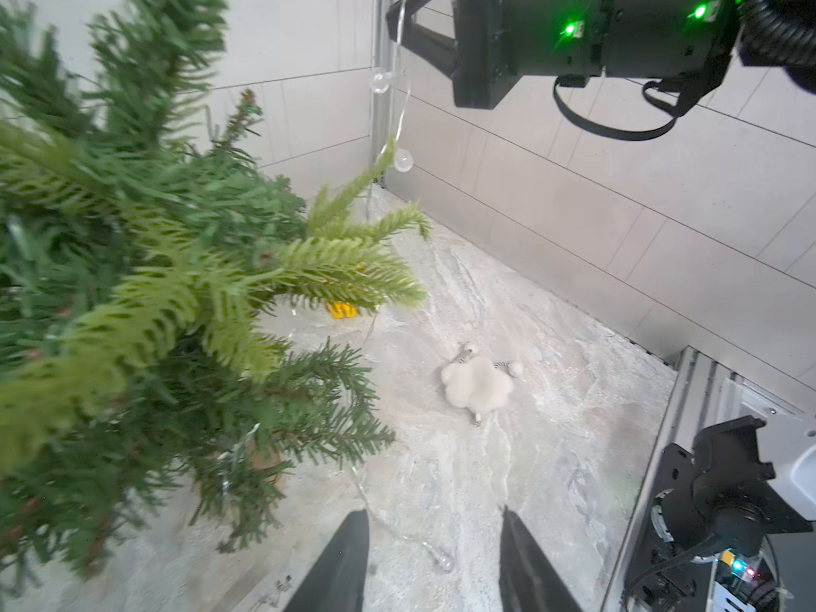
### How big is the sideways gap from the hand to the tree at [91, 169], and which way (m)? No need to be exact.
For the tree at [91, 169]: 0.12 m to the left.

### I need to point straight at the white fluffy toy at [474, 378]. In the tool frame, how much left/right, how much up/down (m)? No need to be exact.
Aligning the claw with the white fluffy toy at [474, 378] in the gripper's frame takes 0.05 m to the right and 0.18 m down.

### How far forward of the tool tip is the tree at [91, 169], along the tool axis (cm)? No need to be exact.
Around 7 cm to go.

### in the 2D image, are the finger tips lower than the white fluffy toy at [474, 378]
Yes.

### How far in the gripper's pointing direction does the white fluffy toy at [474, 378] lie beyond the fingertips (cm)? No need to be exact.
Estimated 32 cm.

